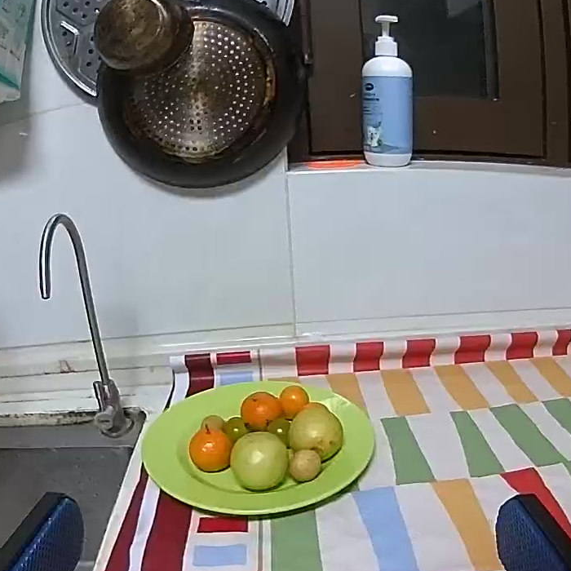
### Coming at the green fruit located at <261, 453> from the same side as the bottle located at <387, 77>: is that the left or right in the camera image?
right

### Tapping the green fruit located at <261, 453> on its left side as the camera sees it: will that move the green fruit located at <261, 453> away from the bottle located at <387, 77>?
no

